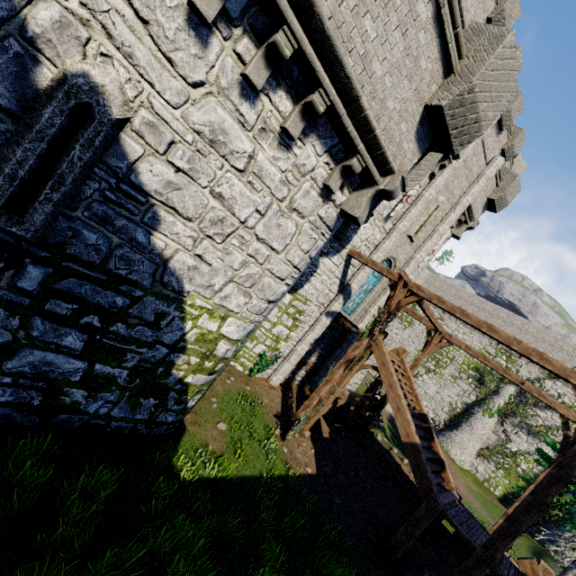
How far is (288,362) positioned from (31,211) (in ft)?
39.9

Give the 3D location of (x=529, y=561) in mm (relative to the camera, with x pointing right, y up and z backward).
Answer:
(7768, -8780, -9258)

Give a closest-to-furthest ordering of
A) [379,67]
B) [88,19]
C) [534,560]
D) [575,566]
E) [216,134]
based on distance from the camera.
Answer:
[88,19]
[216,134]
[379,67]
[534,560]
[575,566]

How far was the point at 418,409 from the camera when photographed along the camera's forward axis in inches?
504

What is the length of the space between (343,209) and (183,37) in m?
4.20

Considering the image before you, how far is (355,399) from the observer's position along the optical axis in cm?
1373

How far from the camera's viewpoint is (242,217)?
5613 mm

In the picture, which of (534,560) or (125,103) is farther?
(534,560)

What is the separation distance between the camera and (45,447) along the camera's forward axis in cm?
504

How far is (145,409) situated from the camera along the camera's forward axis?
6.60 m

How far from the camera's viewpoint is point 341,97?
16.7 ft

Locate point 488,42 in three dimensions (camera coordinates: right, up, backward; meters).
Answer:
(3.96, 4.85, -5.70)

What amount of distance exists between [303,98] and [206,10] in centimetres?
187

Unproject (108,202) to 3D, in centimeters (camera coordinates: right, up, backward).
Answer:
(-273, 129, -438)

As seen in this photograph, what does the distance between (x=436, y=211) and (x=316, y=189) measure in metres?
12.0

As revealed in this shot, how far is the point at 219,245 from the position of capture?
563cm

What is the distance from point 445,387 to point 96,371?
3660 centimetres

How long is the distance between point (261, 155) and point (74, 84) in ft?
8.97

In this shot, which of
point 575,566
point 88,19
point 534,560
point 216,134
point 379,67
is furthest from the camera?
point 575,566

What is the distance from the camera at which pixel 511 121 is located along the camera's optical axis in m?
19.5

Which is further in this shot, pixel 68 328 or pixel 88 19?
pixel 68 328

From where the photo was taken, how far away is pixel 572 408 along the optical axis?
26.4 m

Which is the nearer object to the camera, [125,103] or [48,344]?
[125,103]
